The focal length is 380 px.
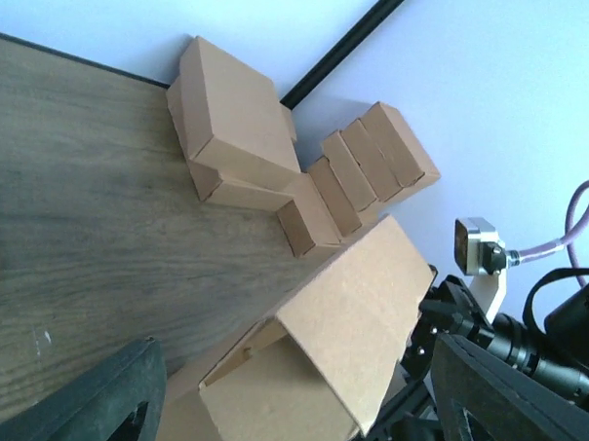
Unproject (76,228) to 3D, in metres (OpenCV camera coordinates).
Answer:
(-0.266, 0.010, 0.464)

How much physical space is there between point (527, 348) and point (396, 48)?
0.738 meters

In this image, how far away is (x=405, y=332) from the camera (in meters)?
0.205

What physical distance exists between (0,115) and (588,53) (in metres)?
0.907

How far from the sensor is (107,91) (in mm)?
630

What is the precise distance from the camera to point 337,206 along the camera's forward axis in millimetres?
817

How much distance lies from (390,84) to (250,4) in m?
0.354

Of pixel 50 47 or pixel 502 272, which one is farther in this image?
pixel 50 47

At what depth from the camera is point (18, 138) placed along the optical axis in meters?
0.472

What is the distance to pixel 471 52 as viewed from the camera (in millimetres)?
762

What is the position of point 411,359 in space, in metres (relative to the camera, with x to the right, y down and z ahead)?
(0.092, 0.110, 0.300)

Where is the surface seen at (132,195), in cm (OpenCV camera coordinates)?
(-23.4, -3.7, 55.0)

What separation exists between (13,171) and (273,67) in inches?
23.79

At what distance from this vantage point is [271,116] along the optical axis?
0.718 m

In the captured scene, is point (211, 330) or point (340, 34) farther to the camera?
point (340, 34)

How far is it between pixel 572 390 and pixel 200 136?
529 mm

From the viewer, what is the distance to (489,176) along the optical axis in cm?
74.5

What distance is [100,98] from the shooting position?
0.610 metres

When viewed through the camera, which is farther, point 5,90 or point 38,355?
point 5,90

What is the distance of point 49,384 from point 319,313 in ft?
1.086

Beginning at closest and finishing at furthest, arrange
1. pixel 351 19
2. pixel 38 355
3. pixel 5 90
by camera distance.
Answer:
1. pixel 38 355
2. pixel 5 90
3. pixel 351 19

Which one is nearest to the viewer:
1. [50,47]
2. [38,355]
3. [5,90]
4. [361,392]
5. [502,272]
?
[361,392]

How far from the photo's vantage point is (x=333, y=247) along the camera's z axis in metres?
0.776
